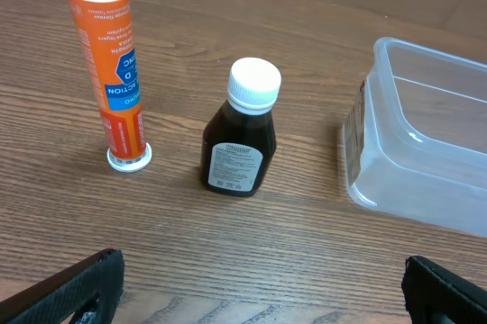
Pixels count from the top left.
### In the image, which direction should the white cap at (254,82) be nudged to increase its distance from the orange tube at (102,16), right or left?
right

### Were the white cap at (254,82) swapped with the orange tube at (102,16), would the white cap at (254,82) move toward the left side of the frame?
yes

### Which side of the image has the container at (446,126) in it, left or right?
right

